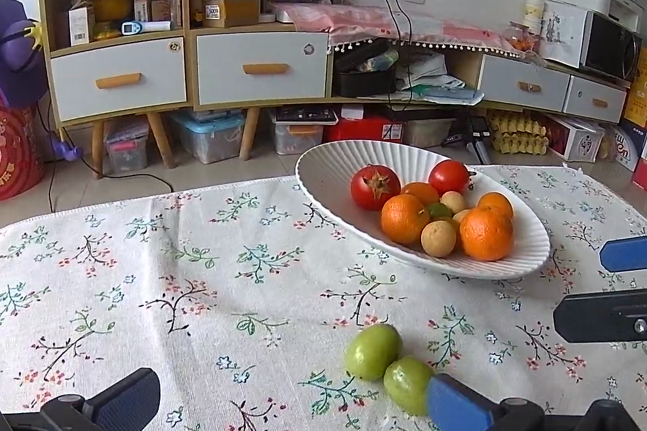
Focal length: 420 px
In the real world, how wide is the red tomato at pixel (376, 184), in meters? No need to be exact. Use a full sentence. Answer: The span of the red tomato at pixel (376, 184) from edge to edge is 0.04 meters.
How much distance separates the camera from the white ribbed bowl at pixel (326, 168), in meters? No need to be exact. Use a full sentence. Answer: From where the picture was taken, the white ribbed bowl at pixel (326, 168) is about 0.34 meters away.
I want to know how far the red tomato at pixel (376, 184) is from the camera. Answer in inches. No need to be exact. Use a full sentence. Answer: From where the picture was taken, the red tomato at pixel (376, 184) is about 12 inches away.
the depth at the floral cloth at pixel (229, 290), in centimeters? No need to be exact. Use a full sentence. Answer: The floral cloth at pixel (229, 290) sits 28 centimeters from the camera.
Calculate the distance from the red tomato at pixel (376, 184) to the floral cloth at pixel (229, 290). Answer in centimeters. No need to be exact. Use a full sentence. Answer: The red tomato at pixel (376, 184) and the floral cloth at pixel (229, 290) sit about 13 centimeters from each other.
